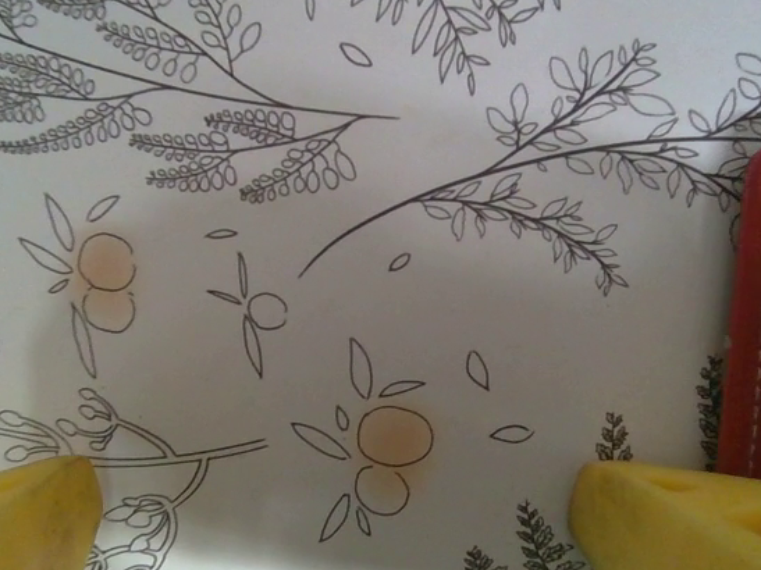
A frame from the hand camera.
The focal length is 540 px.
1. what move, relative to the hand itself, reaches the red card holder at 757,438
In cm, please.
right: 6.0, up: 1.4, back: 0.5
